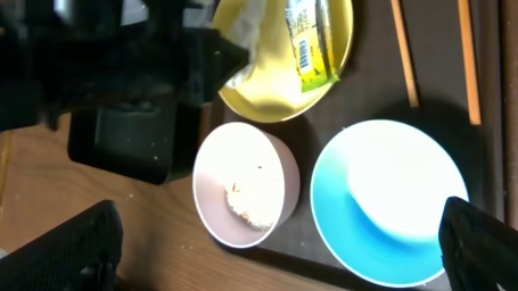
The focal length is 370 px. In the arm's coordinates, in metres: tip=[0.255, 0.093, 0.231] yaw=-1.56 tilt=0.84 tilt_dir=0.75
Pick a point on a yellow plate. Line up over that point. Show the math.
Yellow plate: pixel (268, 99)
Going straight down, the gripper lands at: (452, 183)
Gap right in the image ≈ -0.185 m
Gap up in the image ≈ 0.077 m
Image right, in the arm's axes = (cos(yaw), sin(yaw)) = (cos(-1.56), sin(-1.56)) = (0.011, -1.000)
Image up, in the arm's axes = (-sin(yaw), cos(yaw)) = (1.000, 0.011)
Move = gap right × image right + gap up × image up = -0.185 × (0.011, -1.000) + 0.077 × (1.000, 0.011) = (0.075, 0.186) m
New position = tip + move = (0.255, 0.093) + (0.075, 0.186) = (0.330, 0.279) m
Length of the move = √(0.075² + 0.186²) = 0.201 m
Lined up to begin with (within 0.02 m)? 0.201 ≥ 0.02, so no
